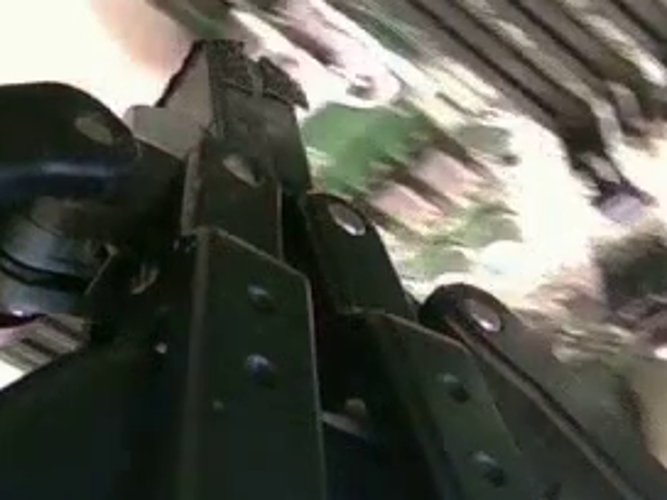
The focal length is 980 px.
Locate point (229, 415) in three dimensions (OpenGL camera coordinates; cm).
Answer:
(-0.8, -1.3, -7.6)

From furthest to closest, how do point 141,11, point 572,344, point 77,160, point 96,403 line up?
1. point 572,344
2. point 141,11
3. point 77,160
4. point 96,403

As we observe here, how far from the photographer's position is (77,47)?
0.505 ft

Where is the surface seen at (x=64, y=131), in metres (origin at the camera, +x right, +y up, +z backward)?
(-0.029, 0.013, -0.102)

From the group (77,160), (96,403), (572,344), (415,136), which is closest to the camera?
(96,403)

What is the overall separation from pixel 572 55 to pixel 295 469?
4.28 inches

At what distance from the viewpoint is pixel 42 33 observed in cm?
15.1

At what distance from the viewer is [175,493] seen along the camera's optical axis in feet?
0.22

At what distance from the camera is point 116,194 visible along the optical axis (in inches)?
4.19

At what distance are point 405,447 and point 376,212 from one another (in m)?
0.10

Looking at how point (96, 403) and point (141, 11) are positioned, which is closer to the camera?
point (96, 403)

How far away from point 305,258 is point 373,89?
2.43 inches

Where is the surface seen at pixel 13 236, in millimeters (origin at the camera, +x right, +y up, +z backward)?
(-34, 1, -101)

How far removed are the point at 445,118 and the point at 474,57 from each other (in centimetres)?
1.4

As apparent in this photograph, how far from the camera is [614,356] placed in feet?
0.74

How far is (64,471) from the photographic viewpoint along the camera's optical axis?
7.1 centimetres

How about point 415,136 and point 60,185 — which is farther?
point 415,136

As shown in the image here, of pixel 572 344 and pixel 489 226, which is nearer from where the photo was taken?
pixel 489 226

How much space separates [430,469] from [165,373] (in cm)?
2.3

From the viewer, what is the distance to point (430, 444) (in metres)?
0.09

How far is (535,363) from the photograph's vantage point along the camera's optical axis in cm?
11.9

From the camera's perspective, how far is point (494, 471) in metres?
0.09

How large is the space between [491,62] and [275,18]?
37 millimetres
